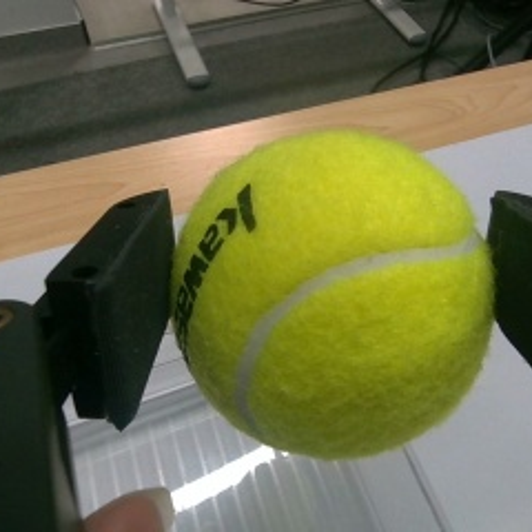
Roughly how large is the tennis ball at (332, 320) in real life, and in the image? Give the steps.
Actual size: about 5.5 cm
Edge pixels: (332, 131), (332, 457)
Size in pixels = 457 - 131 = 326 px
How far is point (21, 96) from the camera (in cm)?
140.2
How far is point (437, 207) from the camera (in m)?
0.074
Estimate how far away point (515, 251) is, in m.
0.096
